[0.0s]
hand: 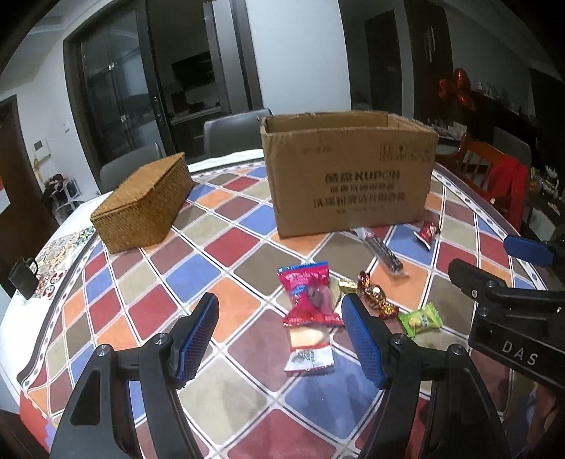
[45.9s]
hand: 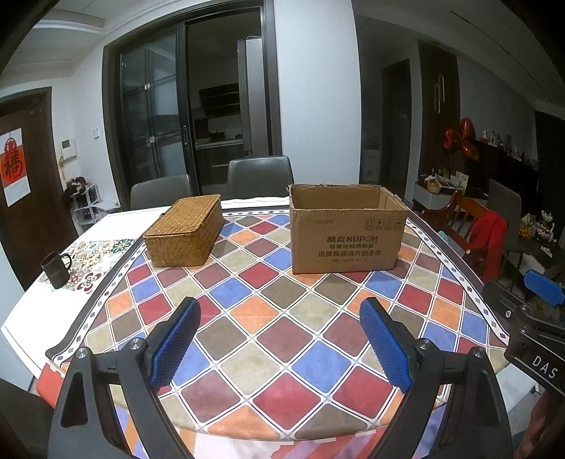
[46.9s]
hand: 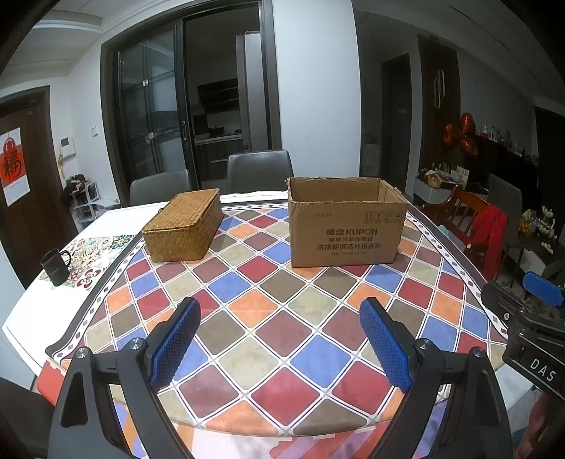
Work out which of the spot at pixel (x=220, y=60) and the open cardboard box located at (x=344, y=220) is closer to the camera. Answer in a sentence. Between the spot at pixel (x=220, y=60) and the open cardboard box located at (x=344, y=220), the lens is nearest to the open cardboard box located at (x=344, y=220).
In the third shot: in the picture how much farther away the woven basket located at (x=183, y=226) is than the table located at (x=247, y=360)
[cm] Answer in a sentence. The depth of the woven basket located at (x=183, y=226) exceeds that of the table located at (x=247, y=360) by 17.2 centimetres.
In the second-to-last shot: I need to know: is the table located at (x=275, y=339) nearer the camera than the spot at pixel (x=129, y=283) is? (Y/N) Y
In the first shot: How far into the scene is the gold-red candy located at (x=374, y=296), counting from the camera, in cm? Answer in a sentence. The gold-red candy located at (x=374, y=296) is at a depth of 20.2 centimetres.
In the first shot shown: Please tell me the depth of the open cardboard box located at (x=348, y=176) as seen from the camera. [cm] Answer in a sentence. The open cardboard box located at (x=348, y=176) appears at a camera distance of 24.7 centimetres.
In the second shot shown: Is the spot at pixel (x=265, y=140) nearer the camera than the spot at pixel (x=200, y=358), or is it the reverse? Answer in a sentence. Looking at the spot at pixel (x=265, y=140) and the spot at pixel (x=200, y=358), what sits nearer the lens is the spot at pixel (x=200, y=358).
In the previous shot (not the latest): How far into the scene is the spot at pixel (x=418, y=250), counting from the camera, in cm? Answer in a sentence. In camera coordinates, the spot at pixel (x=418, y=250) has a depth of 50.4 centimetres.
